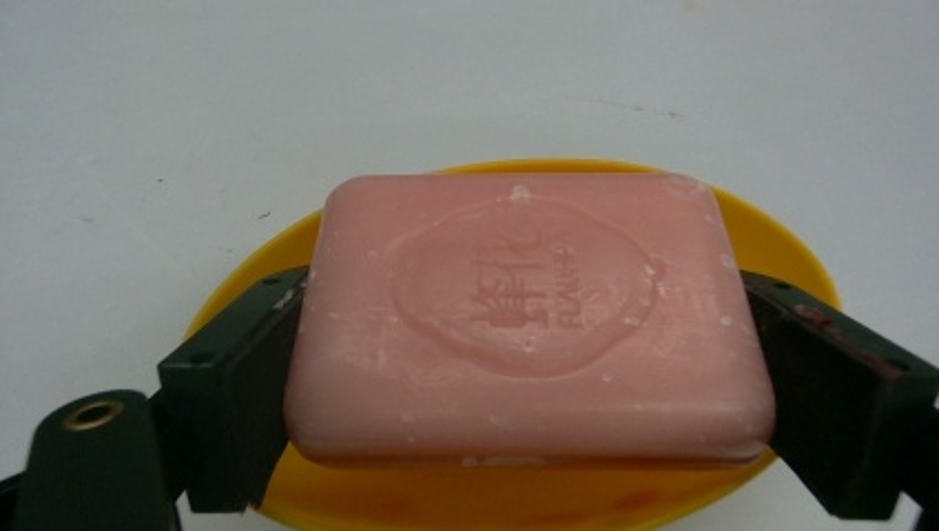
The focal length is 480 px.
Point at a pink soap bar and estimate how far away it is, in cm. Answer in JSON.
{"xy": [530, 335], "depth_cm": 7.3}
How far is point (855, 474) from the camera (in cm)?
6.4
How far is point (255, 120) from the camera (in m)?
0.190
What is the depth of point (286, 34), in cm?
21.2
